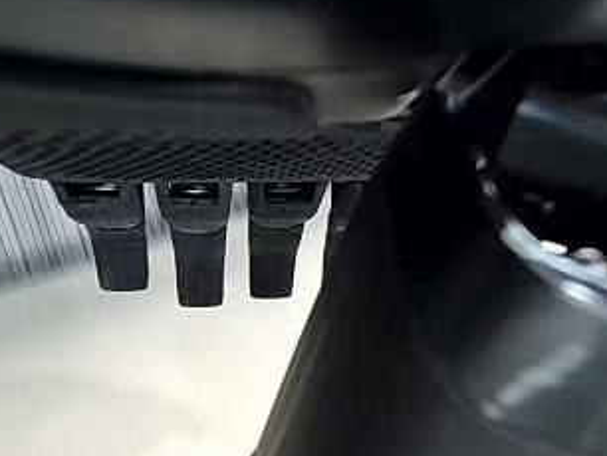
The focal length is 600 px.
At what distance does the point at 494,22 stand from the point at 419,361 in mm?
32

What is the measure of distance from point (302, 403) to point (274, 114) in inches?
1.47

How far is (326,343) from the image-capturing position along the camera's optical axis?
0.075 m

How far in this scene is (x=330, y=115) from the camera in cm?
7.0

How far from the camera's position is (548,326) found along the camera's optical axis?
5.5 cm

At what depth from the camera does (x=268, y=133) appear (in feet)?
0.244

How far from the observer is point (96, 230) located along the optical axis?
14.0 centimetres

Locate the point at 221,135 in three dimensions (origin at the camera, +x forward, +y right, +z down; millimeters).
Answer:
(74, -10, -11)

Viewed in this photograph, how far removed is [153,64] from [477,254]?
36mm

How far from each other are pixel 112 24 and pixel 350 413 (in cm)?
4.8

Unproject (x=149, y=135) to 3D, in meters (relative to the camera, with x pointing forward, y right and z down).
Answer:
(0.077, -0.020, -0.012)

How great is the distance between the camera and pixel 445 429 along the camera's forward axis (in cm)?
6.1

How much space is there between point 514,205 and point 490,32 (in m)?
0.017

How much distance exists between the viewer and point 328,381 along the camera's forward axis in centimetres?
7.3

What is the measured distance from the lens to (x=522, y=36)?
0.183 ft

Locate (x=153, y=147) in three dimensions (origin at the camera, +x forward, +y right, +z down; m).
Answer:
(0.082, -0.021, -0.011)

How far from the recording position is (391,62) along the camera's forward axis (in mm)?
58
